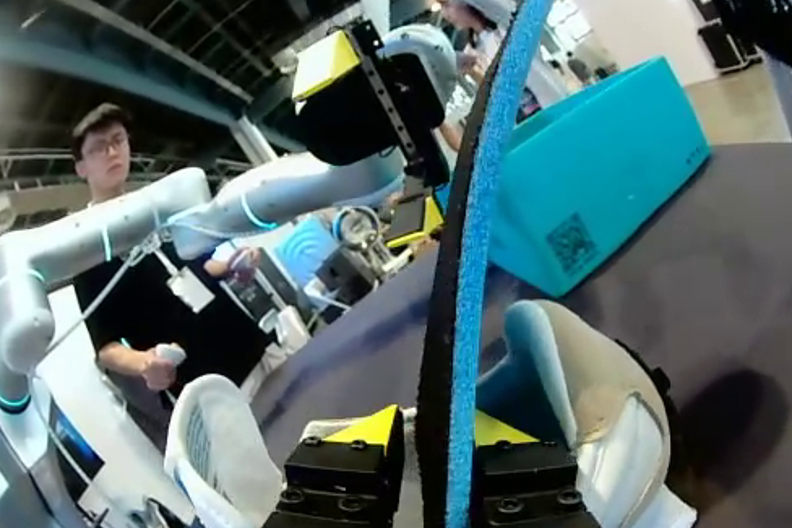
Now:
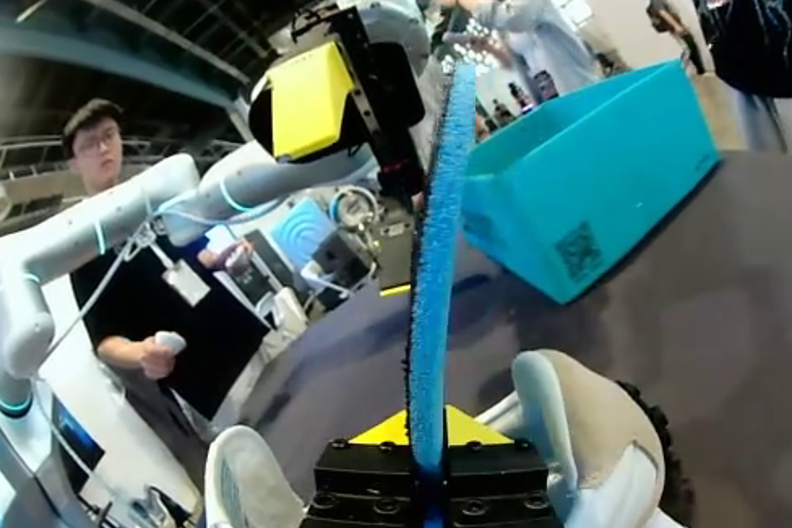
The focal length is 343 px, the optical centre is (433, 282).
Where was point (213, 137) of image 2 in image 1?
[217, 156]
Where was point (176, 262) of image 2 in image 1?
[180, 269]
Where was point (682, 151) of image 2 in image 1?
[673, 145]
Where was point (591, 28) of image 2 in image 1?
[590, 43]
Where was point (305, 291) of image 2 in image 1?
[309, 309]
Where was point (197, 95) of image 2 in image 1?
[201, 113]
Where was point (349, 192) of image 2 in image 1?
[353, 210]
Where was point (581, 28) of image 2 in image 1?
[580, 44]
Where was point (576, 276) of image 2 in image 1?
[570, 269]
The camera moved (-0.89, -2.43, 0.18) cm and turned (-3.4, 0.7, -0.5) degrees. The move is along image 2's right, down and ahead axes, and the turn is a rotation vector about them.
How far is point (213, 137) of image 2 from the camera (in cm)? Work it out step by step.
Same point in image 1: (217, 156)
Lens distortion: too large to triangulate
Estimated depth ≈ 566.0 cm
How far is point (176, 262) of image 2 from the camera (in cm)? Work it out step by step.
Same point in image 1: (180, 269)
Lens distortion: too large to triangulate
Estimated depth ≈ 71.0 cm
